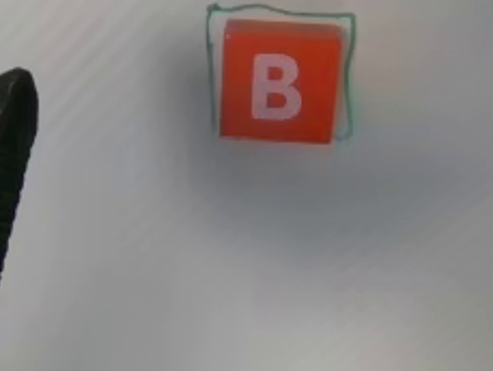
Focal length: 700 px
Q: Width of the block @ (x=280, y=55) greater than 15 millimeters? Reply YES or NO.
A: YES
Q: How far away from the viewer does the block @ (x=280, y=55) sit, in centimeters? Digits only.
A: 17.7
